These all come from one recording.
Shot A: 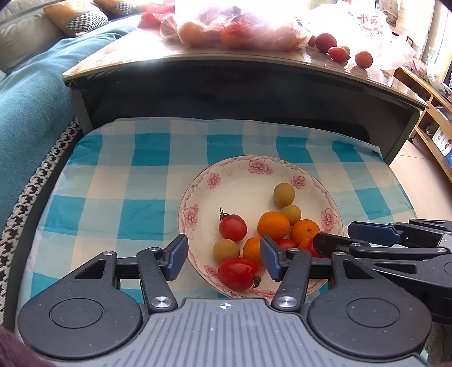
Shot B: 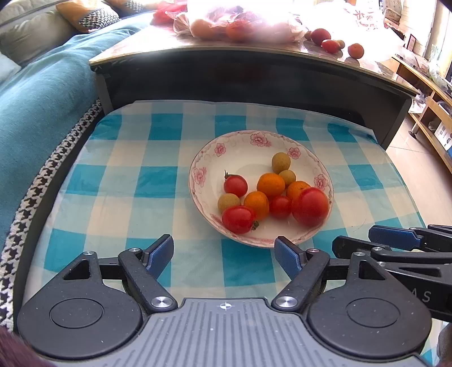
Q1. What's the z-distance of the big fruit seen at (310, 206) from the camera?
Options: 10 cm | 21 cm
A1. 21 cm

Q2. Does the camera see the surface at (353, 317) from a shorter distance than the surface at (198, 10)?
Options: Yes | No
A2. Yes

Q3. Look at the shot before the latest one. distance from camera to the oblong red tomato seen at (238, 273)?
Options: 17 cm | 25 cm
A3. 17 cm

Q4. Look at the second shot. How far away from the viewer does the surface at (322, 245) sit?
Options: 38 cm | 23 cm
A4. 23 cm

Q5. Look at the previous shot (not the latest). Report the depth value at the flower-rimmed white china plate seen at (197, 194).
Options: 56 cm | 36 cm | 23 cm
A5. 23 cm

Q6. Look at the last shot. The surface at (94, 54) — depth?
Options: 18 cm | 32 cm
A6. 32 cm

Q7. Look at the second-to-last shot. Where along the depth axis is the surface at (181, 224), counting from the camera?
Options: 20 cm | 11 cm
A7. 20 cm

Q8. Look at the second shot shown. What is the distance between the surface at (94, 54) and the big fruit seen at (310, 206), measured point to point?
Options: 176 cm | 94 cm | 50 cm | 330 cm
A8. 50 cm

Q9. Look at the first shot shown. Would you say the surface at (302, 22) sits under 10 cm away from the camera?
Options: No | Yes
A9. No

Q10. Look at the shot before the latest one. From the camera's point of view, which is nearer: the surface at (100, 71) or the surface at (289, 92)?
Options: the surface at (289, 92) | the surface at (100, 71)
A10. the surface at (100, 71)

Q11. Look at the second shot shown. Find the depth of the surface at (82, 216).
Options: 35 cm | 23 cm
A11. 23 cm

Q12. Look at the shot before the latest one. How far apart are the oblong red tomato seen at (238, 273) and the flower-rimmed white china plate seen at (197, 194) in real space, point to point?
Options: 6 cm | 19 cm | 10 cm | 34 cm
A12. 10 cm

